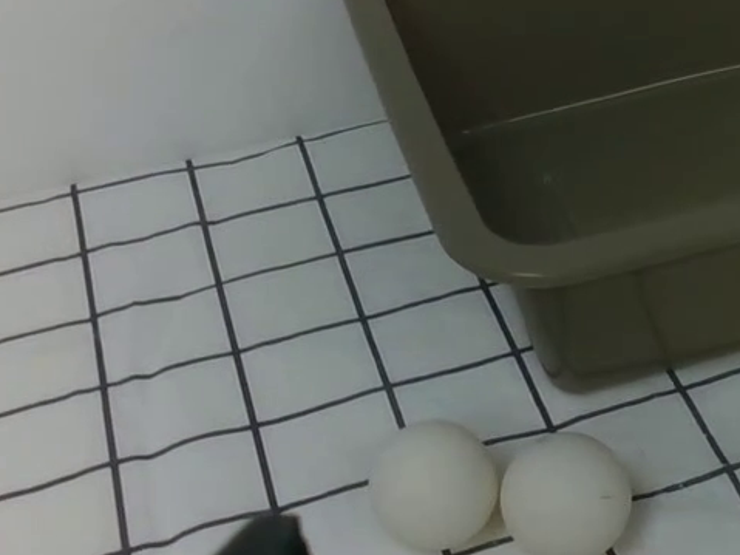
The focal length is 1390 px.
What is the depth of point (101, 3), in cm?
55.1
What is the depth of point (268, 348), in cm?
52.1
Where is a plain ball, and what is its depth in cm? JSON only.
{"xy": [567, 483], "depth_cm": 42.0}
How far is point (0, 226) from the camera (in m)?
0.58
